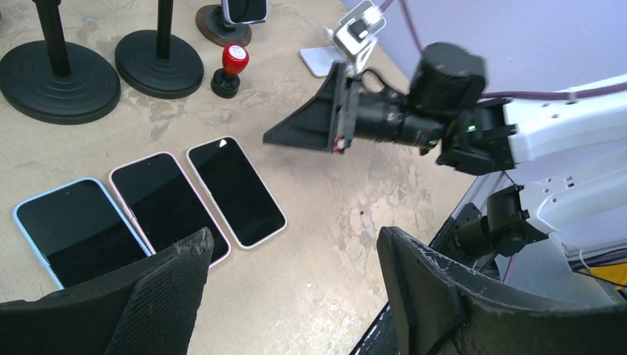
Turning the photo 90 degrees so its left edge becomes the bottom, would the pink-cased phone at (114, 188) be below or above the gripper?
Below

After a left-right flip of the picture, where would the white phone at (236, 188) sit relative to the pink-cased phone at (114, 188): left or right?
Left

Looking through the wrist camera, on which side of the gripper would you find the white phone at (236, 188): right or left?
Left

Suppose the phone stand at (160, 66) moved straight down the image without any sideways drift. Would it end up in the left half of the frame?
Yes

